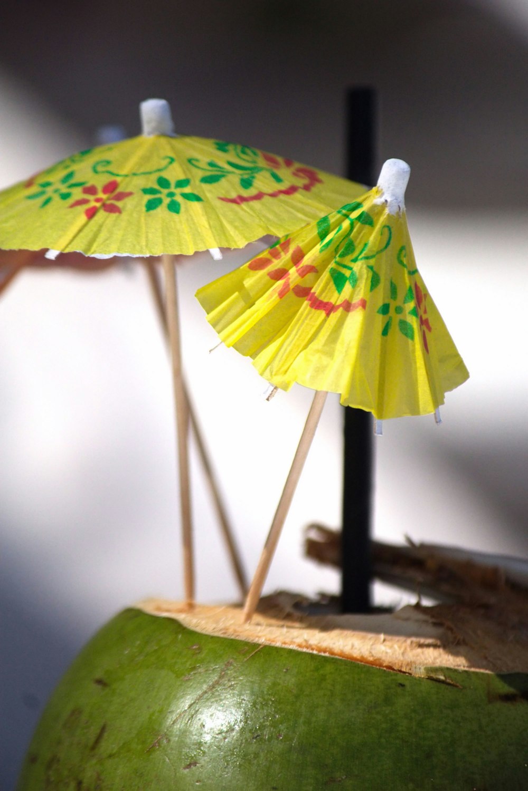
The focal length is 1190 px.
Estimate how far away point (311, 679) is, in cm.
20.1
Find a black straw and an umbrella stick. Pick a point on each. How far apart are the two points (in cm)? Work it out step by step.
Black straw: at (357, 416), depth ≈ 25.4 cm
Umbrella stick: at (181, 426), depth ≈ 24.1 cm
Gap in the image plane ≈ 3.6 cm
Depth gap = 25.4 - 24.1 = 1.3 cm
Distance = √(gap in the image plane² + depth gap²) = √(3.6² + 1.3²) = 3.8 cm
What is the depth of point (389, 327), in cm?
19.7
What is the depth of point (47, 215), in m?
0.216
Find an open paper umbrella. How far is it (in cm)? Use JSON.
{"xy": [339, 321], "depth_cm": 19.4}
